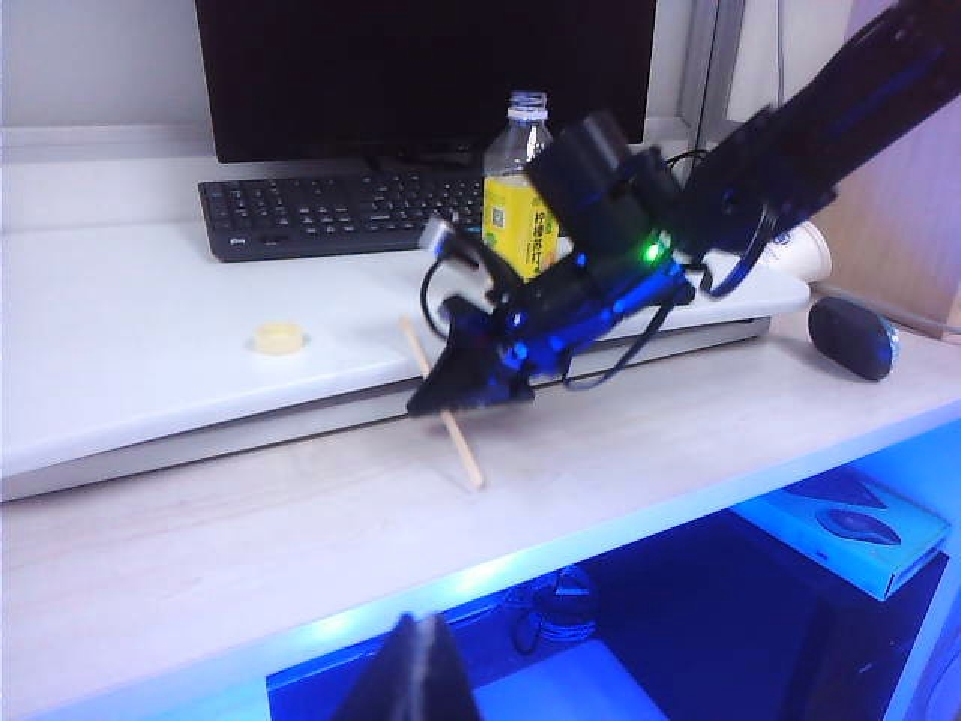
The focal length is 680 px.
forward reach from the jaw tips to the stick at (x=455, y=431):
34.8 cm
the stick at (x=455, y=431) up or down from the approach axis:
down
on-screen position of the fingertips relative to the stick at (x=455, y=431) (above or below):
below
